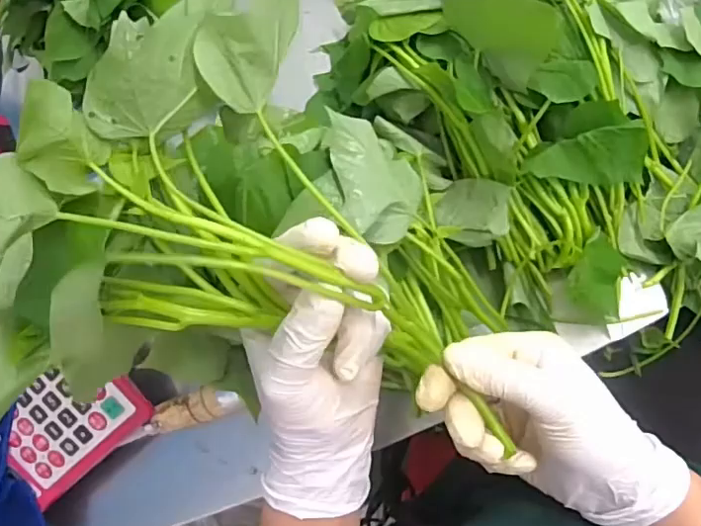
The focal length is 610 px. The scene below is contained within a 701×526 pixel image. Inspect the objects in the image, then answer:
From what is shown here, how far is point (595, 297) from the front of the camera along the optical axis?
1.222ft

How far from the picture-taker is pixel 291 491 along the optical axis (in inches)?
11.22

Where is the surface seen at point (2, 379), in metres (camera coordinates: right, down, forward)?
(-0.156, 0.051, 0.236)

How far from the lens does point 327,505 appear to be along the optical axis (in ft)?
0.95

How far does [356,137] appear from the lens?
33.2 centimetres

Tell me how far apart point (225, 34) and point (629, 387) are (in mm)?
355

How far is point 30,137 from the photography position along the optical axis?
18.0cm

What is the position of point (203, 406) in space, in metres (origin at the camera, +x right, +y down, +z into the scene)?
(-0.105, 0.101, 0.414)

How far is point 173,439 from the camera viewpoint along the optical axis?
437 millimetres

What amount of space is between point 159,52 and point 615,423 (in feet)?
0.83

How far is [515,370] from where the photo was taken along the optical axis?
0.849 feet

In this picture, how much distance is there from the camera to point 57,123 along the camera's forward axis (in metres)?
0.19

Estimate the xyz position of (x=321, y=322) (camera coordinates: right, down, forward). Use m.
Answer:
(-0.011, 0.022, 0.227)

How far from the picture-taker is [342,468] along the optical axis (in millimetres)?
288
